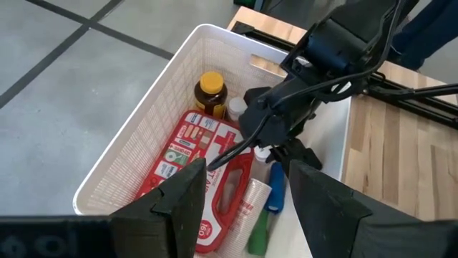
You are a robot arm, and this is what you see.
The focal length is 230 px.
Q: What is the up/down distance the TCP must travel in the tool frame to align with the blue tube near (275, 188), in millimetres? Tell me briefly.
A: A correction of 210 mm down.
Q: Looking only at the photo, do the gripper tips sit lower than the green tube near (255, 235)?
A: No.
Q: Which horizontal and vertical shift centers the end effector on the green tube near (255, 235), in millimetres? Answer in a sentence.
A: Move 37 mm right and 277 mm down.
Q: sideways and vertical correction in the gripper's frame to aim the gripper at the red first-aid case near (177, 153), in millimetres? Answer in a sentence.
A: Move the gripper 108 mm left and 130 mm down.
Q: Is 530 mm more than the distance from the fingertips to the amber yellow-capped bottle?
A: yes
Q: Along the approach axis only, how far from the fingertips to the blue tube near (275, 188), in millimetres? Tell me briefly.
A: The blue tube near (275, 188): 300 mm.
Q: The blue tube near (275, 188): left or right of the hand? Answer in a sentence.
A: That's right.
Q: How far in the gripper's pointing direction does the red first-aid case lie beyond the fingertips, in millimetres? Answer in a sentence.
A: That'd be 291 mm.
